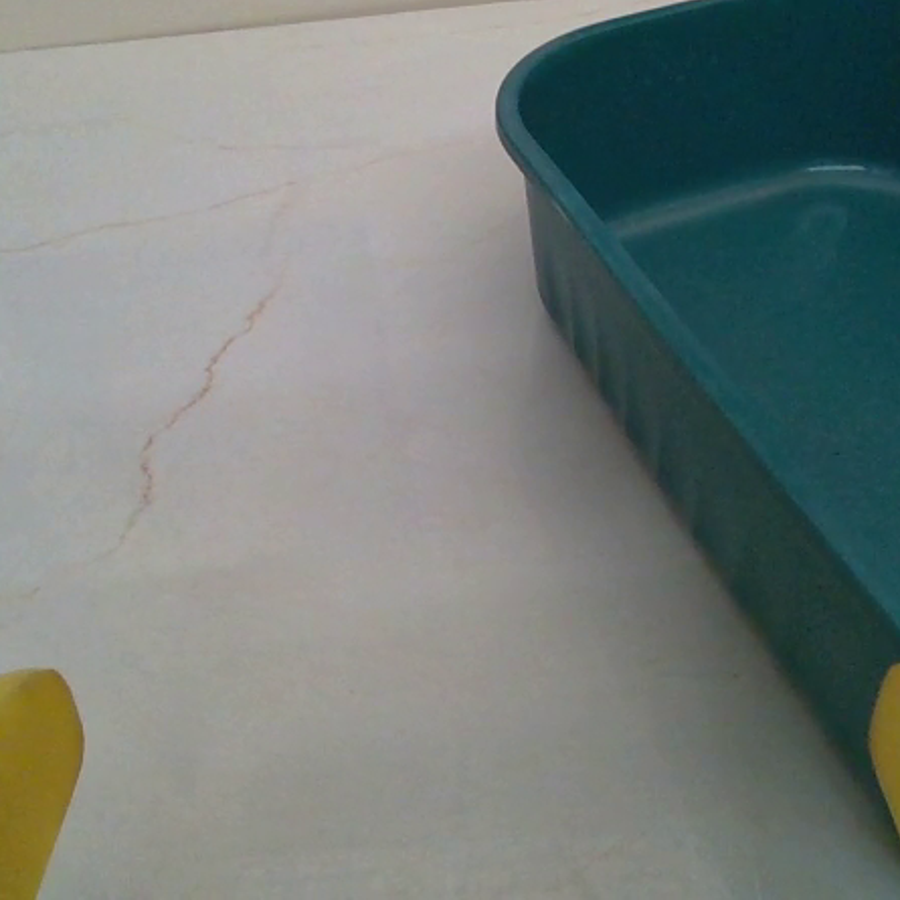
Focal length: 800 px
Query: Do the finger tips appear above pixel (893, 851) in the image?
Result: yes
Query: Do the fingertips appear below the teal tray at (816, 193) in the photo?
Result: yes
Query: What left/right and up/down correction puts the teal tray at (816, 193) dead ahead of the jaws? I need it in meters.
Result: right by 0.115 m / up by 0.024 m
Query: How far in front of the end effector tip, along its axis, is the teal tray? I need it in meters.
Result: 0.200 m
